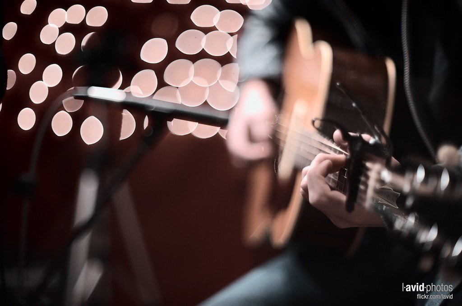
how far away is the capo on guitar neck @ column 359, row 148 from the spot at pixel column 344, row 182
4.1 cm

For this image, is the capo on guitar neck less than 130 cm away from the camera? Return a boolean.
true

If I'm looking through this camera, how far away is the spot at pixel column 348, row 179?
59.6 cm

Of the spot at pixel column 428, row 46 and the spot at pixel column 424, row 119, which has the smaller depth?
the spot at pixel column 424, row 119

